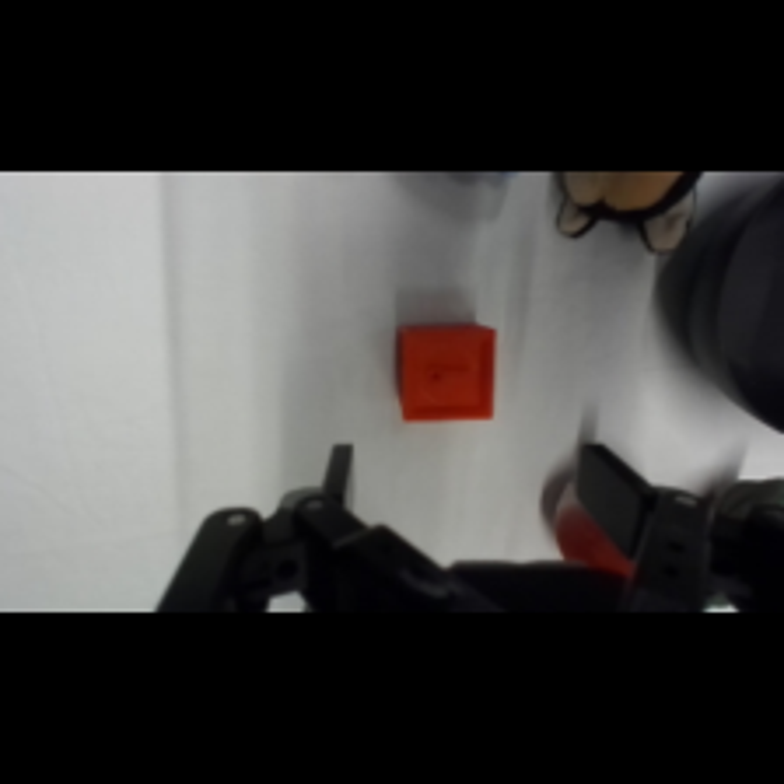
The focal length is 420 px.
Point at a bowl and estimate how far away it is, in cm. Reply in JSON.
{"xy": [736, 288], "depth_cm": 26.7}
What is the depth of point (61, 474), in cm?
32.0
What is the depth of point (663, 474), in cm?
32.1
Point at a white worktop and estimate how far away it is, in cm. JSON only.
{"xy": [211, 351], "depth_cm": 30.0}
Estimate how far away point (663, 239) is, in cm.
24.4
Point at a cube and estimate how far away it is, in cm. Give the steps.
Pixel: (442, 372)
Opposite edges: (397, 372), (491, 372)
Size in the image = 491 − 397 = 94 px
True size ≈ 5.7 cm
Distance = focal length × true size / size in the image = 420 × 5.7 / 94 = 25.5 cm
